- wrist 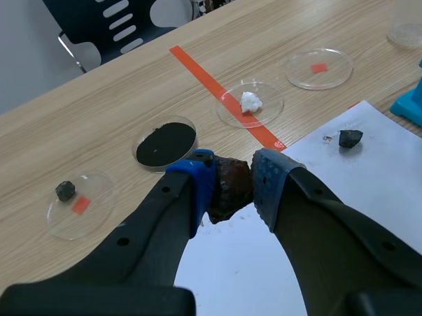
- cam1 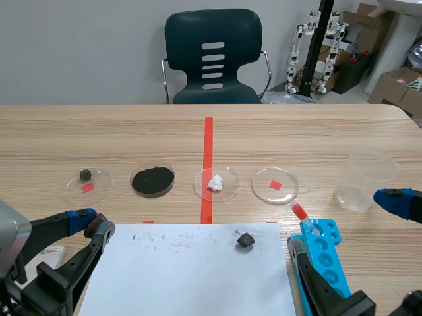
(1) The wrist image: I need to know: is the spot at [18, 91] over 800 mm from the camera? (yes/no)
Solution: Yes.
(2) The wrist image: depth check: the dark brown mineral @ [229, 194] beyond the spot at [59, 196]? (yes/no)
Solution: No.
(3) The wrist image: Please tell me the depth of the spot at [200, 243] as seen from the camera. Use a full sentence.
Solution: The estimated depth of the spot at [200, 243] from the camera is 276 mm.
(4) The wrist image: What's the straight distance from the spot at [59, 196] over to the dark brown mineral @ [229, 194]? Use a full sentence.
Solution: Measured point to point, the spot at [59, 196] and the dark brown mineral @ [229, 194] are 275 mm apart.
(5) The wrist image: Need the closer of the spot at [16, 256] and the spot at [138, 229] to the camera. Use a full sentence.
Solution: In the comparison between the spot at [16, 256] and the spot at [138, 229], the closer to the camera is the spot at [138, 229].
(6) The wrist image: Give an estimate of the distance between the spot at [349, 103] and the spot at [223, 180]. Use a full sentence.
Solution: The 3D distance between the spot at [349, 103] and the spot at [223, 180] comes to 278 mm.
